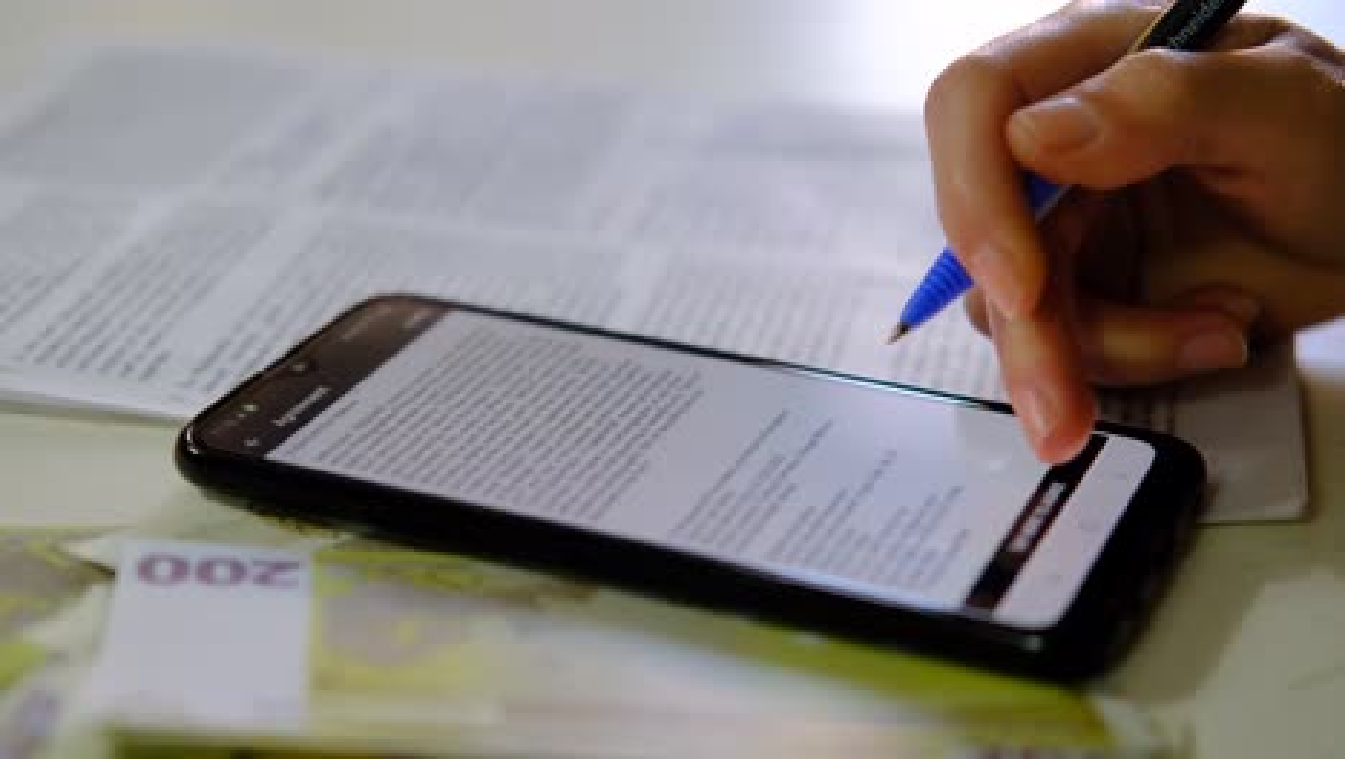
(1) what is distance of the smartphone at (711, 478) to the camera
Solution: ~15.1 in
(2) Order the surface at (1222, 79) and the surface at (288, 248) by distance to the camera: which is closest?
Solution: the surface at (1222, 79)
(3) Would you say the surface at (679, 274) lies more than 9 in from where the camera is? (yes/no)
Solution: yes
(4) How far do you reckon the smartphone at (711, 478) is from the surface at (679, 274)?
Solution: ~4.6 in
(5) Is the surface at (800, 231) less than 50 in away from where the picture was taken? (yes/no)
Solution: yes
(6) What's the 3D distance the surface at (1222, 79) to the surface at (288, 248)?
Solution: ~7.8 in
